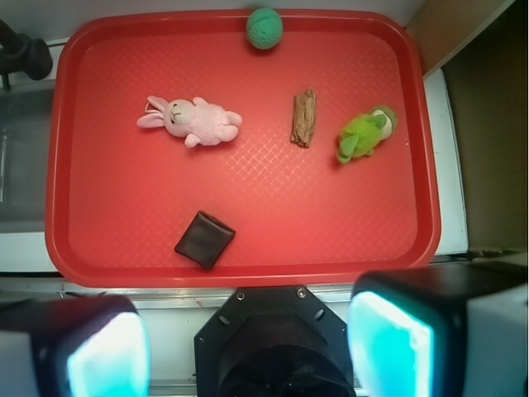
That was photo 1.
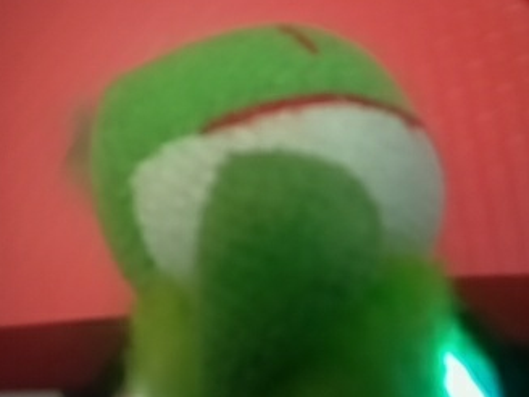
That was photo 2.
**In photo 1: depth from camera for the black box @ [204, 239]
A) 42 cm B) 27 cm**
B)

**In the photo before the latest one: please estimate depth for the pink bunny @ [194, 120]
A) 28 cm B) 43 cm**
A)

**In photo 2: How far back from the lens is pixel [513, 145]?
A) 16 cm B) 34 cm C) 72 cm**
A)

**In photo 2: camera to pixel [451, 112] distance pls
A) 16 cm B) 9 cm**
A)

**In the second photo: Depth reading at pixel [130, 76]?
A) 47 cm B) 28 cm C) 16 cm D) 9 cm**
C)

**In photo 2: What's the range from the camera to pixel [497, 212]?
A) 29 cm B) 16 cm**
B)

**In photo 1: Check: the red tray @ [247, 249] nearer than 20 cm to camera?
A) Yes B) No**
B)

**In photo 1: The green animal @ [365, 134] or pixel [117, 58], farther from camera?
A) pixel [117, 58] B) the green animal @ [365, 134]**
A)

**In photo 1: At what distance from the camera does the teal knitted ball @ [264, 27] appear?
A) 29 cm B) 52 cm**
A)

